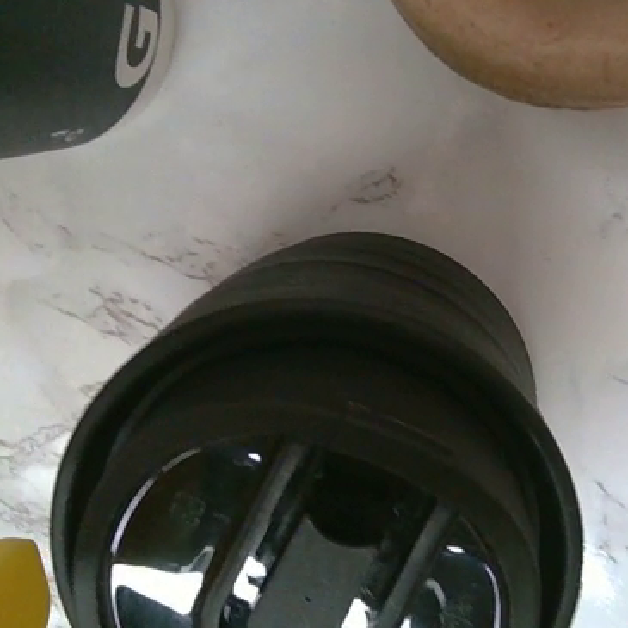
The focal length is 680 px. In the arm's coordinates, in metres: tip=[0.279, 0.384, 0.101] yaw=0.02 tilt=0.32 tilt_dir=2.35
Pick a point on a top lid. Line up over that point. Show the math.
Top lid: at (190, 523)
Where the gripper would land: (355, 557)
Error right in the image ≈ -0.025 m
Error up in the image ≈ 0.002 m
Image right, in the arm's axes = (cos(yaw), sin(yaw)) = (cos(0.02), sin(0.02)) = (1.000, 0.020)
Image up, in the arm's axes = (-sin(yaw), cos(yaw)) = (-0.020, 1.000)
Move = error right × image right + error up × image up = -0.025 × (1.000, 0.020) + 0.002 × (-0.020, 1.000) = (-0.025, 0.002) m
Target = tip + move = (0.279, 0.384) + (-0.025, 0.002) = (0.254, 0.386) m
Length of the move = √((-0.025)² + 0.002²) = 0.025 m
Lined up already (within 0.02 m)? 0.025 ≥ 0.02, so no
